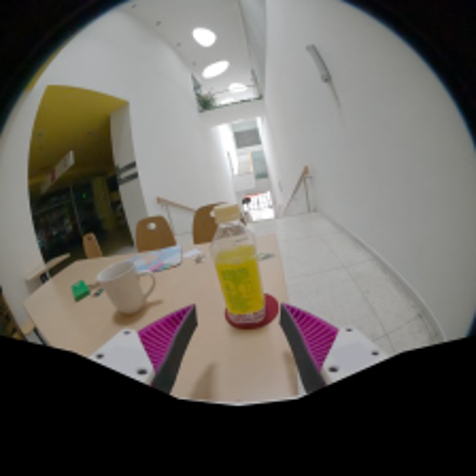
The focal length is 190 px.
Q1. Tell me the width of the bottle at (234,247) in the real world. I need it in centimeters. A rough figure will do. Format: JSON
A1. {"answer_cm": 5}

